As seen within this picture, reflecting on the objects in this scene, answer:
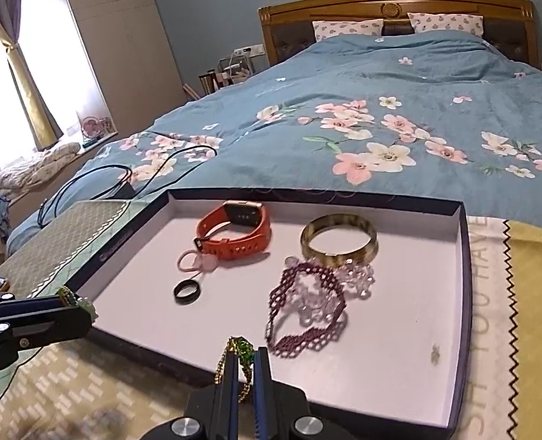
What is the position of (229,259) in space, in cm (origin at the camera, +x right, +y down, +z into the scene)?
(-3.5, 3.3, 28.2)

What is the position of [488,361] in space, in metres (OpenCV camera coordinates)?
(0.129, 0.075, 0.157)

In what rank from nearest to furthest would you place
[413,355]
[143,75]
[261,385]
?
[261,385] < [413,355] < [143,75]

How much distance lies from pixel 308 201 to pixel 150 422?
0.716ft

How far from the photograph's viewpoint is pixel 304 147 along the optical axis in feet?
1.905

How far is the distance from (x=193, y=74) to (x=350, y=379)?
118.40 inches

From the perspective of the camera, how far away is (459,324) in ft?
0.599

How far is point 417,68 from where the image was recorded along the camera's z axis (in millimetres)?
1312

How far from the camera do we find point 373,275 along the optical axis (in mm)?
236

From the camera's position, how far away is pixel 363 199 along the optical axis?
281 millimetres

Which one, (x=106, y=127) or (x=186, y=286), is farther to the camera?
(x=106, y=127)

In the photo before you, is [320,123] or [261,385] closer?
[261,385]

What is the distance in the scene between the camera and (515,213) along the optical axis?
376 mm

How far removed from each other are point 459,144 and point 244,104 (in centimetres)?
73.6

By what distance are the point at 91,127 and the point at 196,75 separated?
98.9 cm

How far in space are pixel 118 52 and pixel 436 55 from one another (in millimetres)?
2161

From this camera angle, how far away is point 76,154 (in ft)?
6.879

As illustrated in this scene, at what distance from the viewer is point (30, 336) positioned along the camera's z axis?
12.8 centimetres

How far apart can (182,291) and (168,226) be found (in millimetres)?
117

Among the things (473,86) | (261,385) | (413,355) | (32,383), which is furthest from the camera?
(473,86)

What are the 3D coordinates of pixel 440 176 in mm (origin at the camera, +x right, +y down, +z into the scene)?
(259, -75, 478)

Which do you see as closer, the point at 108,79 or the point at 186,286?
the point at 186,286

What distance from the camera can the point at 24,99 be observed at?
1928 mm
